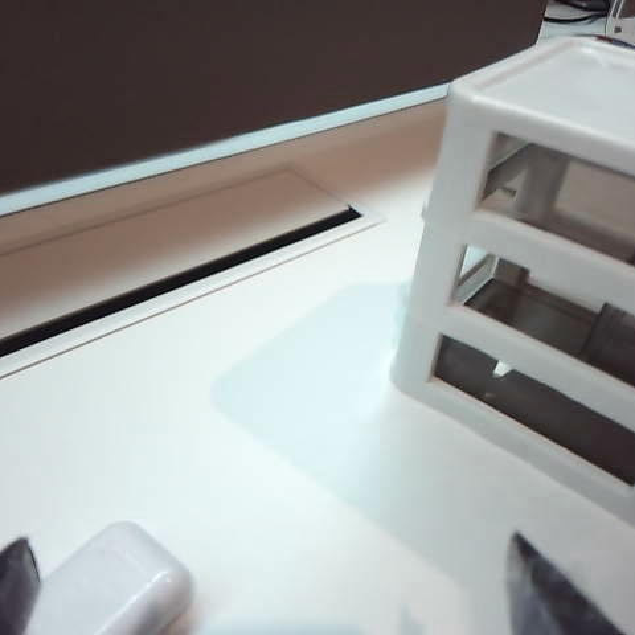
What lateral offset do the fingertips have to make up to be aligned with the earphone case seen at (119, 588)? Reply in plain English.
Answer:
It's 63mm left.
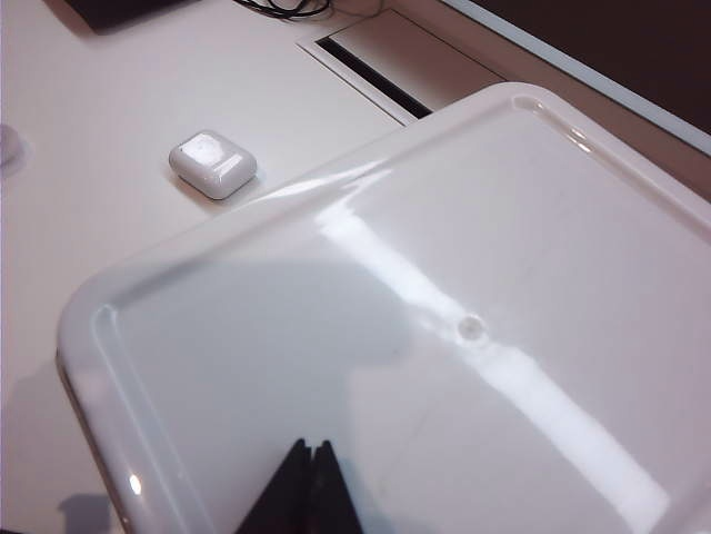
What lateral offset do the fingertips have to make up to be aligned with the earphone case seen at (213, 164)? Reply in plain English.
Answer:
It's 98mm left.
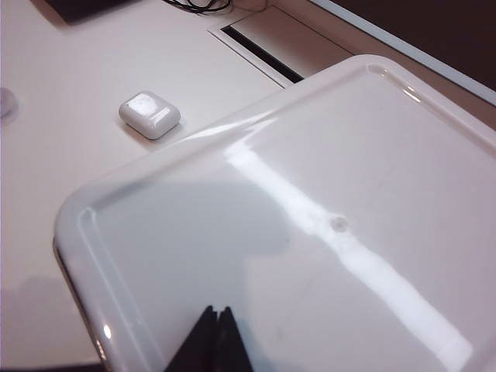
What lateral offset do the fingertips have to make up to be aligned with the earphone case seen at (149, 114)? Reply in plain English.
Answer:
It's 97mm left.
